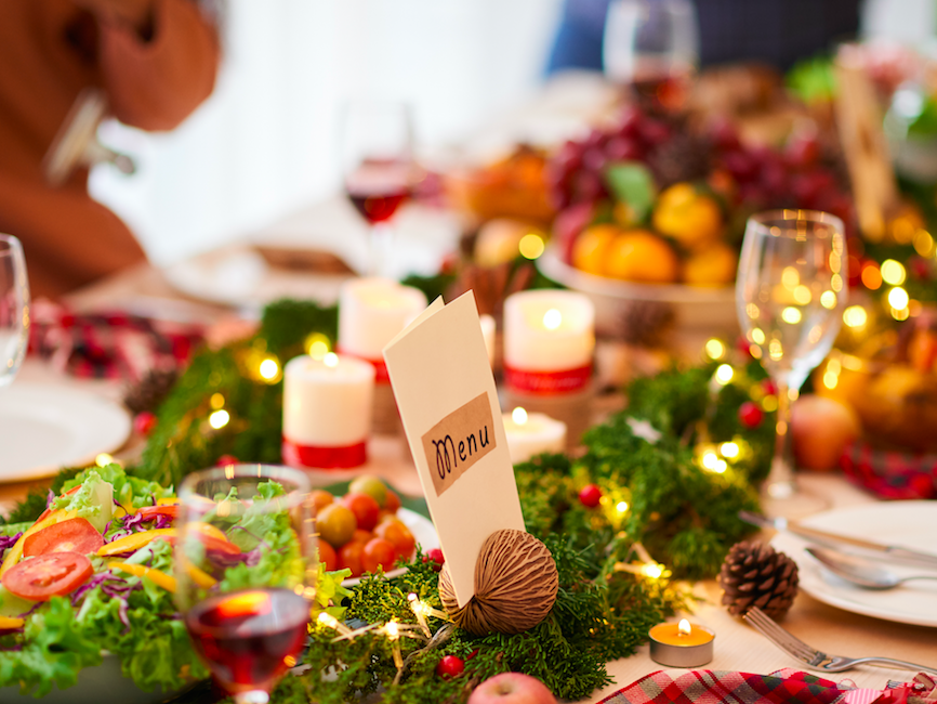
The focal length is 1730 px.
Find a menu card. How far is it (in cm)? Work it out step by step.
Pixel: (454, 431)
Edge pixels: (434, 302), (469, 600)
Apparent size = sqrt((469 - 434)^2 + (600 - 302)^2) = 300 px
Physical size ≈ 19.3 cm
Distance = focal length * physical size / apparent size = 1730 * 19.3 / 300 = 111.3 cm
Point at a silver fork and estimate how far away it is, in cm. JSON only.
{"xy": [849, 663], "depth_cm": 118.4}
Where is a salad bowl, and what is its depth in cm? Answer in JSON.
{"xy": [74, 701], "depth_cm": 104.0}
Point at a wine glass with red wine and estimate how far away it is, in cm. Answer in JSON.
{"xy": [248, 590], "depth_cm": 92.7}
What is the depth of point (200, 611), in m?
0.93
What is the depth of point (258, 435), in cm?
155.0
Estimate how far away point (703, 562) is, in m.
1.34
